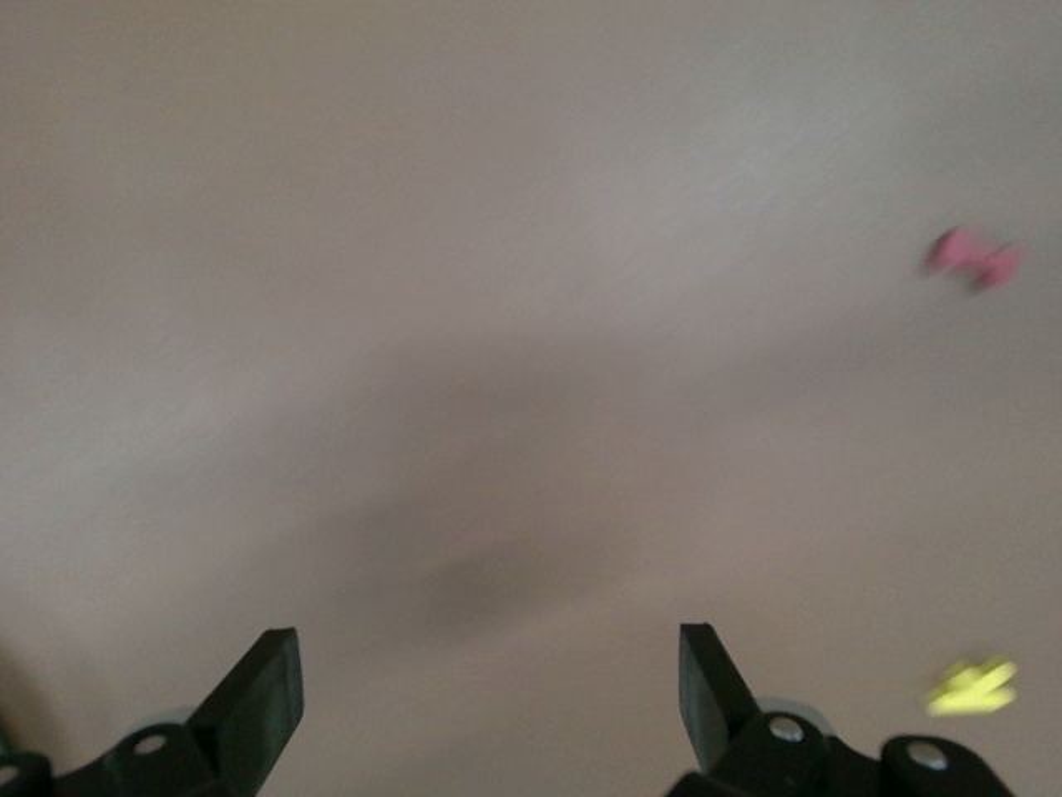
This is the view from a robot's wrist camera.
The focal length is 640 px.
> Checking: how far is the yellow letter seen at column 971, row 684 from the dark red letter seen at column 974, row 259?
8.2 in
